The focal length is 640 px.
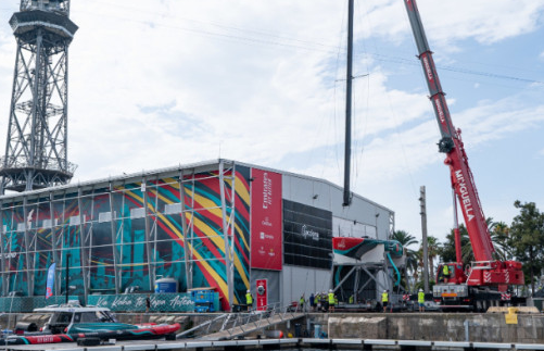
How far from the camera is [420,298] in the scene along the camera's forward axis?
31.7 meters

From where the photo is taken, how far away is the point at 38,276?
162 feet

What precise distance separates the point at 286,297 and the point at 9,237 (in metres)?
24.6

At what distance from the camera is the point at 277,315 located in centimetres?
3419

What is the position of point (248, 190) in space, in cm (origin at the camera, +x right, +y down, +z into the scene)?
(-147, 93, 3954)

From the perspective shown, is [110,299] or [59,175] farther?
[59,175]

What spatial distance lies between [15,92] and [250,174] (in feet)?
142

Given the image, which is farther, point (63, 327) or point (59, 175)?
point (59, 175)

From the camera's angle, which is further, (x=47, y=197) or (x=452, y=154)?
(x=47, y=197)

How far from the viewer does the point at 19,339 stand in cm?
2783

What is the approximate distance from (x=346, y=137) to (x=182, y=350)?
20799mm

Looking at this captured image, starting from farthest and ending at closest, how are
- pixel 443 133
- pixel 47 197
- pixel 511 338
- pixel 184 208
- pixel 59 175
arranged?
pixel 59 175 > pixel 47 197 > pixel 184 208 > pixel 443 133 > pixel 511 338

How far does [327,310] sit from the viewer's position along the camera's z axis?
3459 cm

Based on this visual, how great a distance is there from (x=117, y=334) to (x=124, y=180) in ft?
54.1

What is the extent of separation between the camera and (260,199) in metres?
40.1

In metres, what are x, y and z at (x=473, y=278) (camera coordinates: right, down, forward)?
(9.69, 4.95, 30.59)

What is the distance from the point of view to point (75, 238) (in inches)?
1859

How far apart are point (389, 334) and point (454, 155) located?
30.9 ft

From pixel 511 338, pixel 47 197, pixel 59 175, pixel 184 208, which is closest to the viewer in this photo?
pixel 511 338

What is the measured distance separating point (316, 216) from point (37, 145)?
3858 centimetres

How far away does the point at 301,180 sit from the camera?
144 feet

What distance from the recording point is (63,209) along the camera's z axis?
48032mm

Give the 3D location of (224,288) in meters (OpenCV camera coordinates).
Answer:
(-2.80, 6.62, 37.79)
